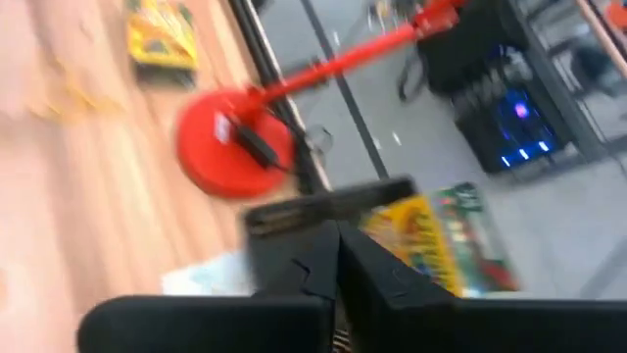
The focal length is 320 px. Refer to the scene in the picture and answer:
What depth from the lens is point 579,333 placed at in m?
0.036

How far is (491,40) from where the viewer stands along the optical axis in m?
1.931

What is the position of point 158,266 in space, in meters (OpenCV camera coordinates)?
(-0.156, 0.090, 0.322)

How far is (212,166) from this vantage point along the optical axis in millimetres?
360

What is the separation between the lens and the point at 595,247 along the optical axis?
2.527 metres

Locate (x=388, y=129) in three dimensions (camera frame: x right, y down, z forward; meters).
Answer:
(0.457, -0.283, 1.870)

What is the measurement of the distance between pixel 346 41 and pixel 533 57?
1.191 metres

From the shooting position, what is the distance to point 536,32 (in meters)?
2.080

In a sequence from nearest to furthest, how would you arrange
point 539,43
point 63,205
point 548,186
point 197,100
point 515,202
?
point 63,205
point 197,100
point 539,43
point 515,202
point 548,186

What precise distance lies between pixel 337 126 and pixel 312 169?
128.7 centimetres

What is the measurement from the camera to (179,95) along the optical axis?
39.9cm

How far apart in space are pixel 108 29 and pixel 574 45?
112.56 inches

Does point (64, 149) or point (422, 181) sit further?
point (422, 181)

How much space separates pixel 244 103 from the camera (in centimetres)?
34.7

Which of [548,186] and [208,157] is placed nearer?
[208,157]

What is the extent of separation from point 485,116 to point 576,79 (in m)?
0.787

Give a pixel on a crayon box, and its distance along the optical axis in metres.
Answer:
(432, 235), 0.199 metres

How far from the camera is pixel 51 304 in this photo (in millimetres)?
273
